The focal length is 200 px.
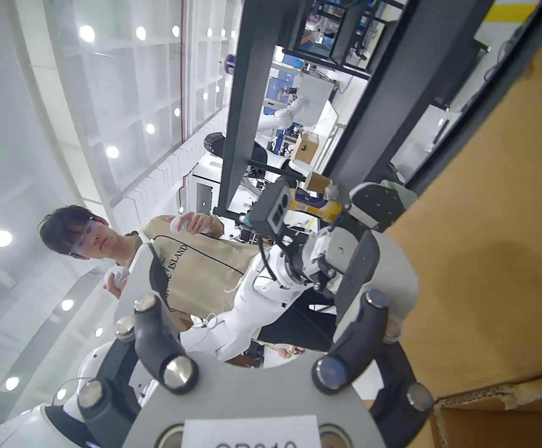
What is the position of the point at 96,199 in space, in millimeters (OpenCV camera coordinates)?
(-2629, -379, 3104)

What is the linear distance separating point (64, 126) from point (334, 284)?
3.714 m

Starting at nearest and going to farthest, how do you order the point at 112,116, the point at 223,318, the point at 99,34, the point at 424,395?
the point at 424,395, the point at 223,318, the point at 99,34, the point at 112,116

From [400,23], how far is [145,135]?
463.2cm

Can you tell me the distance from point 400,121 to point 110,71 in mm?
4220

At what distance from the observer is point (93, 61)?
8.601ft

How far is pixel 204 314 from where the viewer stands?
0.706m

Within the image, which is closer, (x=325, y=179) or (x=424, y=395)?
(x=424, y=395)

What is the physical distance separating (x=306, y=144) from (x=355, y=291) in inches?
65.03

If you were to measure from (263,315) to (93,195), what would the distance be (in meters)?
3.786

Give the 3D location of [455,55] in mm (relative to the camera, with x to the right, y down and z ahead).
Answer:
(312, -278, 299)

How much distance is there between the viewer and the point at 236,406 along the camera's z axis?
0.164ft

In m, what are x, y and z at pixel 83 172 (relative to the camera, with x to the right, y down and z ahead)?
(-2.614, -0.741, 2.829)

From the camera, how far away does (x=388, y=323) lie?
75 millimetres

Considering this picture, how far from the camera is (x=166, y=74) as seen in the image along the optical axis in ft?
12.903

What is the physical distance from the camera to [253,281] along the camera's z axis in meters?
0.402

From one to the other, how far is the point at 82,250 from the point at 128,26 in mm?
4133

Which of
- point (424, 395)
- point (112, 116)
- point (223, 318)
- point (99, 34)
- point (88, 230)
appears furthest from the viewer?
point (112, 116)

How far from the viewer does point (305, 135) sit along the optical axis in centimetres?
157.5

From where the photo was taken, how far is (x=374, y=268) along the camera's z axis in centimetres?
7.9

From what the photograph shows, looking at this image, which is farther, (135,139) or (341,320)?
(135,139)

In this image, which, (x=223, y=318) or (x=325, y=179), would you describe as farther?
(x=325, y=179)

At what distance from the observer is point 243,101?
16.02 inches
